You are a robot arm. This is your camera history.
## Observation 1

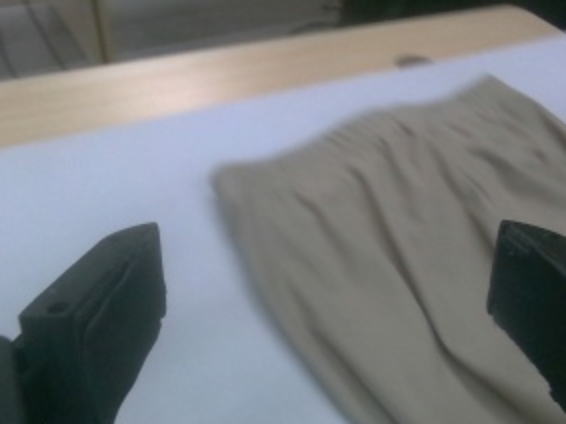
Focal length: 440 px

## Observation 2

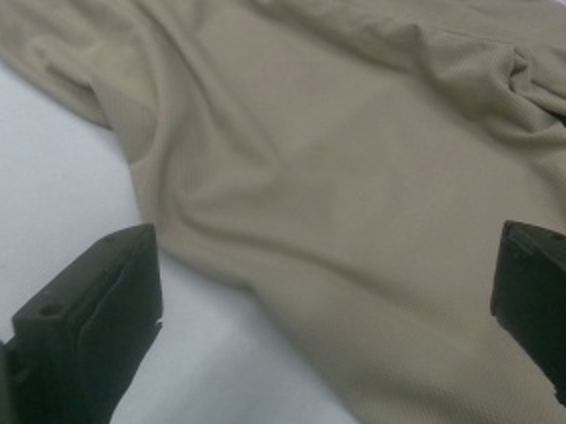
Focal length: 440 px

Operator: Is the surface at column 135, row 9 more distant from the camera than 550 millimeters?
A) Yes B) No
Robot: B
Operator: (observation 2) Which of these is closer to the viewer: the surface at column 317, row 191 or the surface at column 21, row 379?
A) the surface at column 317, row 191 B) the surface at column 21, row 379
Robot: B
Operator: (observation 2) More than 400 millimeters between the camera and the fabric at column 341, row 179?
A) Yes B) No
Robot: B
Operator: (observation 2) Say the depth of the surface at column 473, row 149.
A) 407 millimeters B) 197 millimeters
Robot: B
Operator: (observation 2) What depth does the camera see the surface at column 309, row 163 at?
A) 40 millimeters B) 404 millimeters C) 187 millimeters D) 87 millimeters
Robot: C
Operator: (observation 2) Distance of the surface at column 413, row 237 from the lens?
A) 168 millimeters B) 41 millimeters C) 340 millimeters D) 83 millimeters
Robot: A
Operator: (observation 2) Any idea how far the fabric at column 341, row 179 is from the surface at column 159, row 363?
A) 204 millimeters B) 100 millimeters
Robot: B
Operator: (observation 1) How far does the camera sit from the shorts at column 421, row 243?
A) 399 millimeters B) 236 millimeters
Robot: B
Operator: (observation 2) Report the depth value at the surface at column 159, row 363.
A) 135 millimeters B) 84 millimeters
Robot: A
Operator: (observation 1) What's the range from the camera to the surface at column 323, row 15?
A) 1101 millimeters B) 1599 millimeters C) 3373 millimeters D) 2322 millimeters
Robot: B
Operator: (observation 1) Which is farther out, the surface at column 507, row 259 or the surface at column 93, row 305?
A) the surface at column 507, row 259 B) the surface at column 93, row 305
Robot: A
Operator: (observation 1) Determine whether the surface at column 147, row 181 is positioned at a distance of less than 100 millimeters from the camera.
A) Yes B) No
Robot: B
